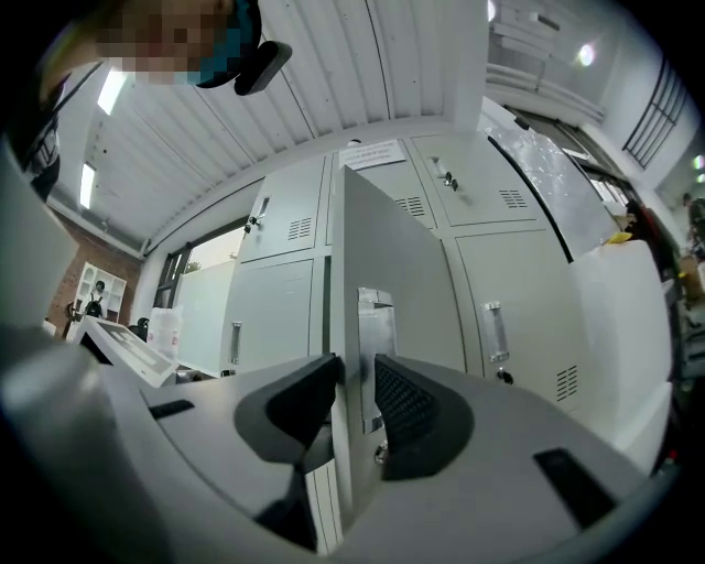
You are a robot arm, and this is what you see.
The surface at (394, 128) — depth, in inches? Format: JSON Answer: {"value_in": 44.1}
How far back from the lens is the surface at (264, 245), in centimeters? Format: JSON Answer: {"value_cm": 45.5}
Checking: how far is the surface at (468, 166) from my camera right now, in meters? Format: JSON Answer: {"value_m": 0.383}
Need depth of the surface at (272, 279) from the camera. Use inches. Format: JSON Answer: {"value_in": 15.8}
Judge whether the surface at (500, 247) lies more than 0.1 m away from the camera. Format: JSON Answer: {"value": true}
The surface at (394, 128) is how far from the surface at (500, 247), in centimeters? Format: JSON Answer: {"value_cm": 145.9}
